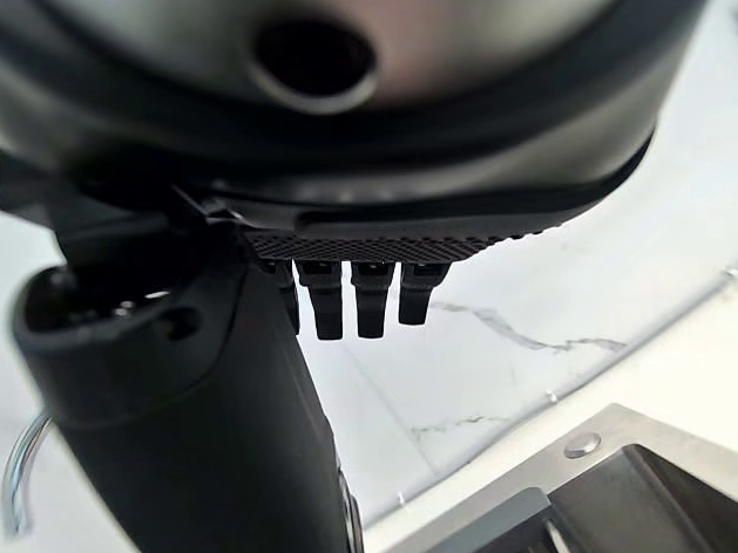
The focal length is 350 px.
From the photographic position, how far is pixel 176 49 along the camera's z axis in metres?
0.041

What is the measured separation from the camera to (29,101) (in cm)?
4.4

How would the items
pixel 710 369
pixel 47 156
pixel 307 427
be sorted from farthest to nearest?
pixel 710 369
pixel 307 427
pixel 47 156

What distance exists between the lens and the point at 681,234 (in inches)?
15.24

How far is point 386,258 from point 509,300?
0.375m

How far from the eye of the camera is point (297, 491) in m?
0.066

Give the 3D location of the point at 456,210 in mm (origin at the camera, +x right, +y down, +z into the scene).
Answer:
(17, -12, 68)

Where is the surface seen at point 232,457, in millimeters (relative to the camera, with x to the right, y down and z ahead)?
(-22, 29, 57)

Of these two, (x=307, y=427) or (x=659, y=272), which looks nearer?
(x=307, y=427)

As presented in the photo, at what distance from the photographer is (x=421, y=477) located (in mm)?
474

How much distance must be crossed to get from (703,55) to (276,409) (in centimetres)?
52.4

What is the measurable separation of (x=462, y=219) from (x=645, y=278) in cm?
44.4

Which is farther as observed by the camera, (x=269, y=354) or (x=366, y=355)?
(x=366, y=355)

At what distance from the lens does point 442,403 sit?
1.507 ft

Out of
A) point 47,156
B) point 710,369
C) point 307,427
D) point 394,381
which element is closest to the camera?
point 47,156

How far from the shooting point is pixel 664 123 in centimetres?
37.7

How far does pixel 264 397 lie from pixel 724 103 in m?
0.528

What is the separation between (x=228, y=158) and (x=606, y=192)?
6.8cm

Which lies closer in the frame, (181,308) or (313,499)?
(181,308)

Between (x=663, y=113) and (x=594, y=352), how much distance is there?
0.884 feet

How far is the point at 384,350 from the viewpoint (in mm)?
454

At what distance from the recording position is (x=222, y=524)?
5.8 cm

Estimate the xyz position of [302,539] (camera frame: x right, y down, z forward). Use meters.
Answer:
(-0.013, 0.052, 0.068)
